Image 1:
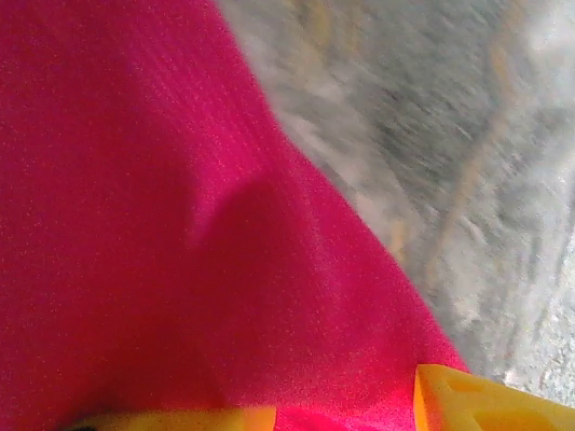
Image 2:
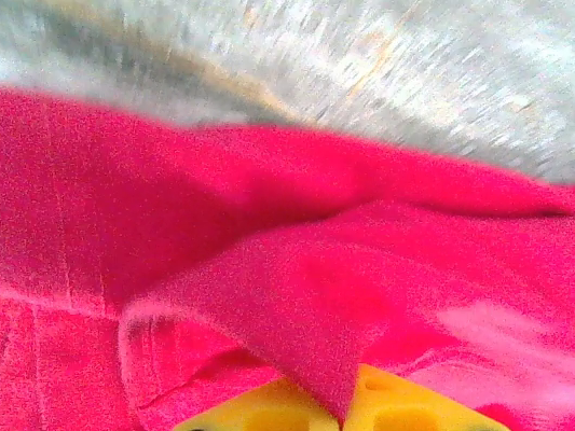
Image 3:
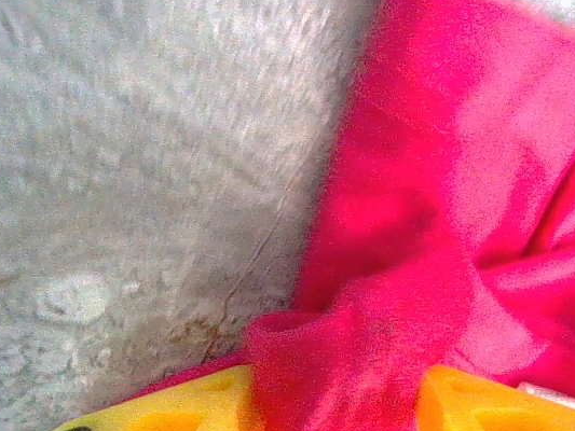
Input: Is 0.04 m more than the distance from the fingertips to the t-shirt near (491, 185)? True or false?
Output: False.
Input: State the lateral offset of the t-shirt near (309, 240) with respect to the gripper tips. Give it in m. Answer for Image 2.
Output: Left: 0.008 m.
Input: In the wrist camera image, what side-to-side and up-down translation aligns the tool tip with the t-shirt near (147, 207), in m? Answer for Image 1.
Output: Left: 0.029 m; up: 0.047 m.
